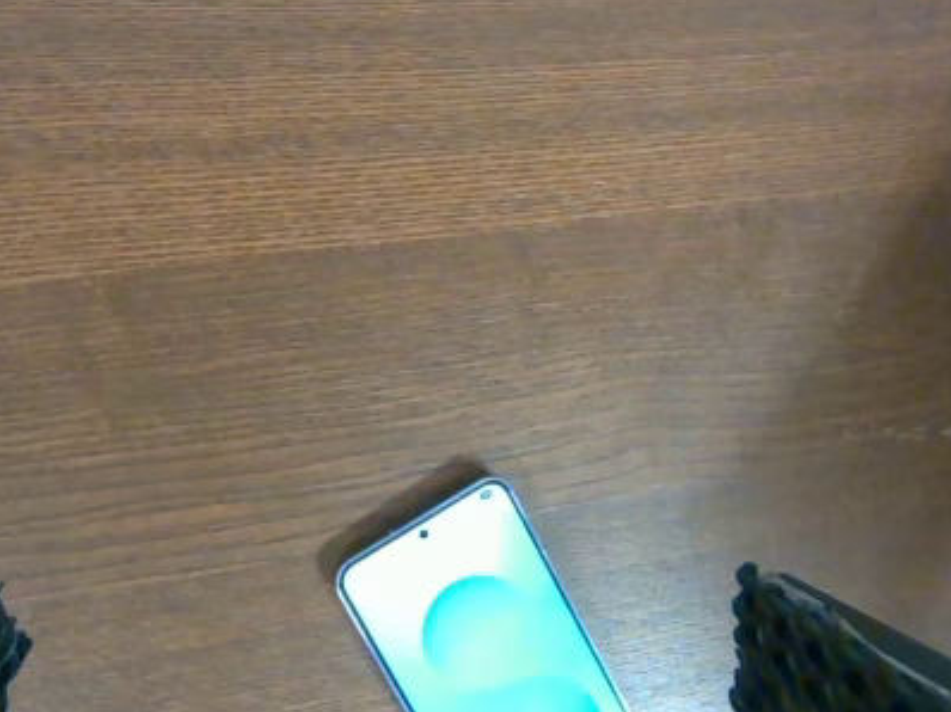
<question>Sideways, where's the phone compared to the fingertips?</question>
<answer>0.025 metres to the right.</answer>
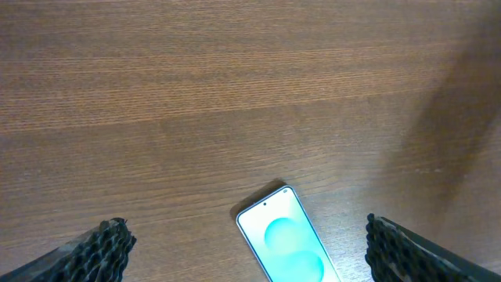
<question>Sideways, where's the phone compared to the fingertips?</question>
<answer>0.025 metres to the right.</answer>
